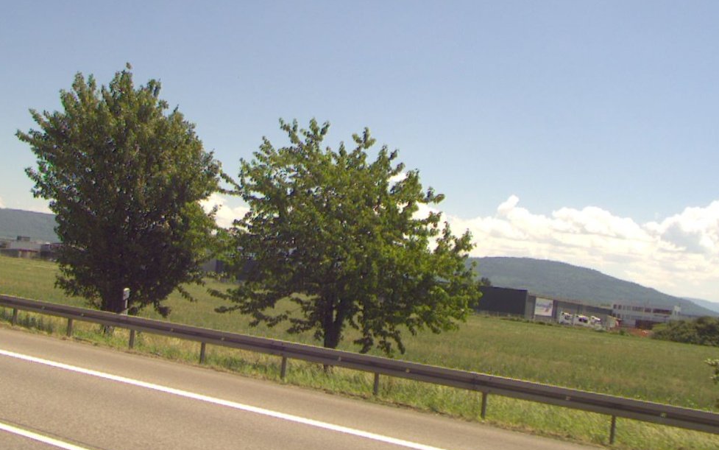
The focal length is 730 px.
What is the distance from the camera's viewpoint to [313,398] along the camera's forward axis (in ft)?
39.8

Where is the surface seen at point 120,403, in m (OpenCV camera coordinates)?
(-3.00, 2.15, 8.68)

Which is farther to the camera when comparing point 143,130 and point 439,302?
point 143,130

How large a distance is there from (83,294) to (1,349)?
9984mm

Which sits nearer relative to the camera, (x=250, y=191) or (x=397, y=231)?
(x=397, y=231)

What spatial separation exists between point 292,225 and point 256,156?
6.96 feet

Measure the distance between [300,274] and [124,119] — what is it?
7765 mm

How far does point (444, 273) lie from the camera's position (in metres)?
19.2

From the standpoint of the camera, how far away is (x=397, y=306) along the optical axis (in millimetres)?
19421

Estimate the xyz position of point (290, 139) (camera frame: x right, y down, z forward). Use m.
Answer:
(-1.87, -2.17, 19.51)

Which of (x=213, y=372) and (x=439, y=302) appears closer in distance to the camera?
(x=213, y=372)

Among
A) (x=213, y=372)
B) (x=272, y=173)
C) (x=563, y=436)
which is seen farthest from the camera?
(x=272, y=173)

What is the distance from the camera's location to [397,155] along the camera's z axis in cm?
1979

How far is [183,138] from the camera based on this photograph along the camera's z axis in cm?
2305

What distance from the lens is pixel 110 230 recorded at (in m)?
21.7

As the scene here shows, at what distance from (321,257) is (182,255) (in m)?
7.01

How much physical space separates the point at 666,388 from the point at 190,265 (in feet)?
84.4

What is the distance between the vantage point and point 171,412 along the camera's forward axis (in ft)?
28.3

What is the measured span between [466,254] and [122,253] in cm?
1048

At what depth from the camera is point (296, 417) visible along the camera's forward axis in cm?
959

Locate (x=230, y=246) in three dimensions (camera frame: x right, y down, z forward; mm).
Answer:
(-3688, 568, 20489)

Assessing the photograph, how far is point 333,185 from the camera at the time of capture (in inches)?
795

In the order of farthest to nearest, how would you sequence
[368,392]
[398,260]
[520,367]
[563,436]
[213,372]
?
1. [520,367]
2. [398,260]
3. [368,392]
4. [213,372]
5. [563,436]
